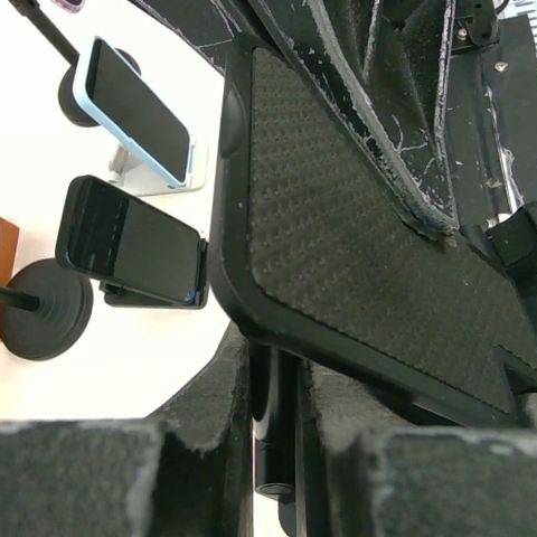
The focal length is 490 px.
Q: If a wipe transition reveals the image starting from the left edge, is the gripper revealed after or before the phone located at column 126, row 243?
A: after
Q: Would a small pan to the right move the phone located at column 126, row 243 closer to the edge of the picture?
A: yes
